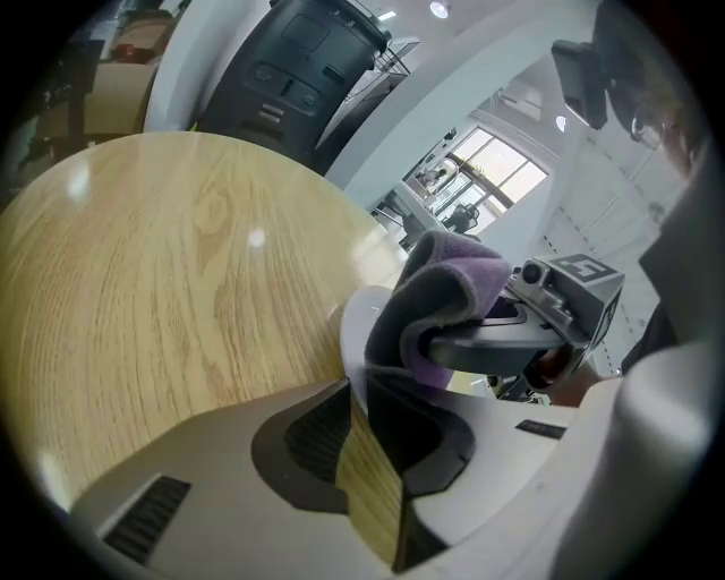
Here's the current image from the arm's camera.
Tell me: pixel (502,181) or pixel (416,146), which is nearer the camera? pixel (416,146)
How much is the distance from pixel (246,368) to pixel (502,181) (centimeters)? 737.7
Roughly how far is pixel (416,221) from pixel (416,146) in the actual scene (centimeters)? 32.5
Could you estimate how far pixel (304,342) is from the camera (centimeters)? 15.5
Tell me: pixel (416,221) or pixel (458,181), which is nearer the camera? pixel (416,221)
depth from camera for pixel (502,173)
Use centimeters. 421.3
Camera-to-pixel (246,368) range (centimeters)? 10.9
